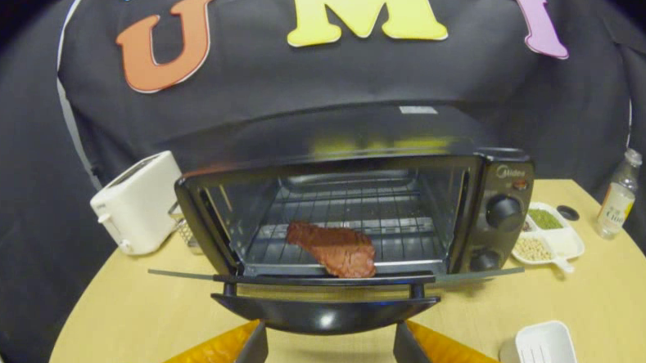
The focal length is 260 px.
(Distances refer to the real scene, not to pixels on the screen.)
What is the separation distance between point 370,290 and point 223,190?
0.728 feet

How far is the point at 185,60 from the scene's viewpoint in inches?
20.54

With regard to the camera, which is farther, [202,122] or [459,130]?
[202,122]

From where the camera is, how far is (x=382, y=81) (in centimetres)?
53.5

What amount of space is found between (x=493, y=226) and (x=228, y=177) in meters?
0.25

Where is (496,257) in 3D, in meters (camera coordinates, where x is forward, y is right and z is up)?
(0.220, 0.182, -0.084)

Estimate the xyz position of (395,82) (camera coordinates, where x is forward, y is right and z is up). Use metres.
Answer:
(0.533, 0.153, 0.260)

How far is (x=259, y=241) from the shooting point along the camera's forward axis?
0.34 m

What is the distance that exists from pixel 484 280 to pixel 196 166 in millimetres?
673

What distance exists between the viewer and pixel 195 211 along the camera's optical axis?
0.826 feet

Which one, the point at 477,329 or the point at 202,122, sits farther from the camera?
the point at 202,122

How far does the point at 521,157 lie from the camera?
176 mm

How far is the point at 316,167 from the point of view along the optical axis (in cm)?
21.4

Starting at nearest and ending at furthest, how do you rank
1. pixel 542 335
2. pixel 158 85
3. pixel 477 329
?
pixel 542 335, pixel 477 329, pixel 158 85

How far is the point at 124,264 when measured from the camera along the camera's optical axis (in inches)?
16.67

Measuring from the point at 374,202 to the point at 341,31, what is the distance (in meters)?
0.45

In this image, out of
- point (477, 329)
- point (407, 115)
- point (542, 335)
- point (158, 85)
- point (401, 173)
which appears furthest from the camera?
point (158, 85)

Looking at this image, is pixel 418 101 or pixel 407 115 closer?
pixel 407 115

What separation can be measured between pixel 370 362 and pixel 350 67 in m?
0.60

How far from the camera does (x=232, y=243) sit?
0.29 metres

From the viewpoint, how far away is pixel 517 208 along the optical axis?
0.19m

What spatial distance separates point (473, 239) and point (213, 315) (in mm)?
335

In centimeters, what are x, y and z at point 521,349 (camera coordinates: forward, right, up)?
(14.1, 19.1, -17.1)
